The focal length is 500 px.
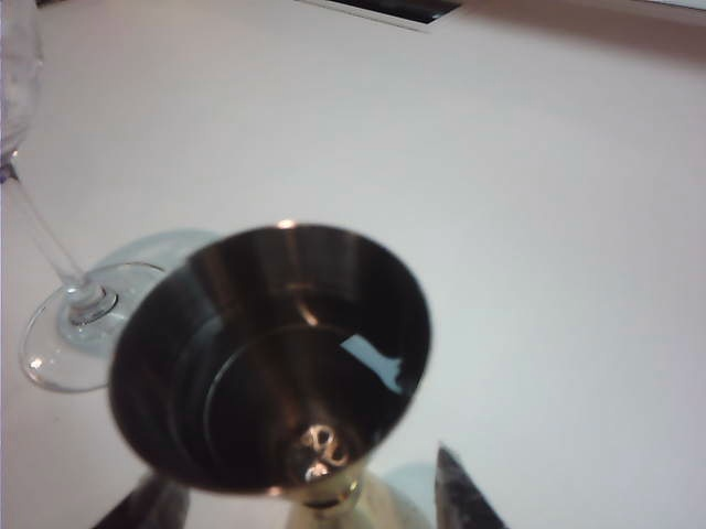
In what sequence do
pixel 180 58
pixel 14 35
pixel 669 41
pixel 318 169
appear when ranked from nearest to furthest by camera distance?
pixel 14 35
pixel 318 169
pixel 669 41
pixel 180 58

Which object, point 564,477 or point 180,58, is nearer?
point 564,477

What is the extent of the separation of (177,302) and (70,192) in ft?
0.935

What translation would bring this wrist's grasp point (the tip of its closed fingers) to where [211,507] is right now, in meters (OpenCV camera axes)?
(-0.042, 0.046, 0.076)

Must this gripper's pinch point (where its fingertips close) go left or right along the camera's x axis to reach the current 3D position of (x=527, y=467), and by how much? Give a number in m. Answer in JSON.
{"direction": "right", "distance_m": 0.066}

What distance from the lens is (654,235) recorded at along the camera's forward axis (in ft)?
0.803

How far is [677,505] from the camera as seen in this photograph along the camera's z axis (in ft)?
0.523

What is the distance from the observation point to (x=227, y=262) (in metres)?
0.082

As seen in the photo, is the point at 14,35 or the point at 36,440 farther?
the point at 36,440

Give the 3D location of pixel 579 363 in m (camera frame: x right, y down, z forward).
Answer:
(0.087, 0.040, 0.199)

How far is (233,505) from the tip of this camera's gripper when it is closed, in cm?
9.5

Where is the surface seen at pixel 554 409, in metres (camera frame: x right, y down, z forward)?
(0.072, 0.054, 0.186)

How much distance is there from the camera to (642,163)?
28.5cm

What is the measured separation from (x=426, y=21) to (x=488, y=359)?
36.0 centimetres

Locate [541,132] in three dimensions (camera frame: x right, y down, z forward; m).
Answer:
(0.114, -0.082, 0.316)

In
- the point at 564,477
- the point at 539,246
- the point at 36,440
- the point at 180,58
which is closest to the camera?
the point at 564,477

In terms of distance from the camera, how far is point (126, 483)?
0.593 feet

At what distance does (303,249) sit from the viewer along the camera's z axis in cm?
8.2

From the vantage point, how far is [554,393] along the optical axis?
0.190 metres

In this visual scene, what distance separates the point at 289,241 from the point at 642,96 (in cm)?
34.1

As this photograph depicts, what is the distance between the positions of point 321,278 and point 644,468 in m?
0.148

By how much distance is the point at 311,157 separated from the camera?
32.0 cm

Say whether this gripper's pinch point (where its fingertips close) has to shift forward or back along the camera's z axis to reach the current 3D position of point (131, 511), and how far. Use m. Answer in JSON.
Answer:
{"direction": "back", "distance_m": 0.018}

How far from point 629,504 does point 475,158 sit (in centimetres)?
20.1

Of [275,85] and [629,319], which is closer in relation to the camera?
[629,319]

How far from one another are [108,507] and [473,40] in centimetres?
40.9

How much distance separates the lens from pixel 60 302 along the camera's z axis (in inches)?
9.61
